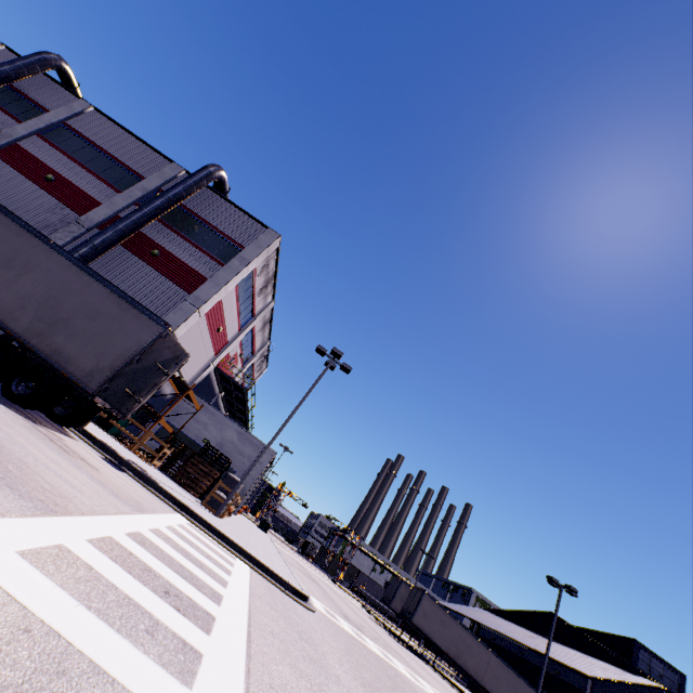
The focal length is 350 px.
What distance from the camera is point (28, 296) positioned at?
1018 centimetres

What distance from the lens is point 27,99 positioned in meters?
23.1

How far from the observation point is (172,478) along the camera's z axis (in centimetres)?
2006

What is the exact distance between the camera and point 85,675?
2.21m

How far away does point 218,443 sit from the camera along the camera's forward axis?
24391 mm

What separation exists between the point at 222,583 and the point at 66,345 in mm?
7783

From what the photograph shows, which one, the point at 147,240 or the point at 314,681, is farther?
the point at 147,240

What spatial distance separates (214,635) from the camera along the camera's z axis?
4203mm

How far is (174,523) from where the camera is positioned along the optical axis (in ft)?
29.8

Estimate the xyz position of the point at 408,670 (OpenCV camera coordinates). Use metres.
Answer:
(2.70, 14.05, 15.01)

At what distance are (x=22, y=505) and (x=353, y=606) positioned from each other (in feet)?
119

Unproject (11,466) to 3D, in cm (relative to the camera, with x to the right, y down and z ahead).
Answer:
(-457, 163, 472)

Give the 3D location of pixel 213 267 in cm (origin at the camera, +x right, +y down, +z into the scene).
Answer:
(-806, -477, 2105)

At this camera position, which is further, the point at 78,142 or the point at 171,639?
the point at 78,142

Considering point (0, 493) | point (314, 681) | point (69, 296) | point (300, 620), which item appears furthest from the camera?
point (69, 296)

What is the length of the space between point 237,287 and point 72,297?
1254 centimetres

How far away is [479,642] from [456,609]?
1239 centimetres

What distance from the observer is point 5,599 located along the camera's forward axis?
7.68ft

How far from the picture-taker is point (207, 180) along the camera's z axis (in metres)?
21.8

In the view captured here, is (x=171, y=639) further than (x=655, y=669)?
No

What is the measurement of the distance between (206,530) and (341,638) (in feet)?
17.6

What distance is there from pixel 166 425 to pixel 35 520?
1893cm

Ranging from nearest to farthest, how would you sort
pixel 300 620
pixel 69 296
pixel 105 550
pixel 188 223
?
1. pixel 105 550
2. pixel 300 620
3. pixel 69 296
4. pixel 188 223
